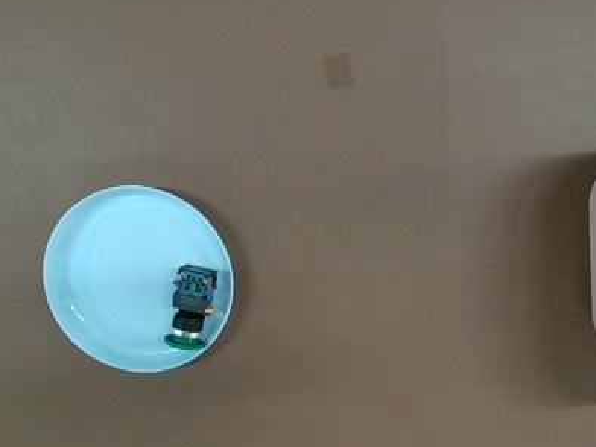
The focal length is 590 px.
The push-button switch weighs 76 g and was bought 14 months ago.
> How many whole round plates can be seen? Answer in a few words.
Just one.
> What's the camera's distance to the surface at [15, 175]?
61.0 centimetres
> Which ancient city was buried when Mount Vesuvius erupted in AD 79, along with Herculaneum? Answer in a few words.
Pompeii
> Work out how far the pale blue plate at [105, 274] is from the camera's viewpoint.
60.7 centimetres
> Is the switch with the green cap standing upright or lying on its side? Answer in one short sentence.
It is lying on its side.
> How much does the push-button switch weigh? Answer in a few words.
76 g
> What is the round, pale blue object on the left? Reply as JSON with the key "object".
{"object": "plate"}
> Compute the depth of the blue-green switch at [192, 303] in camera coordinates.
56.9 centimetres
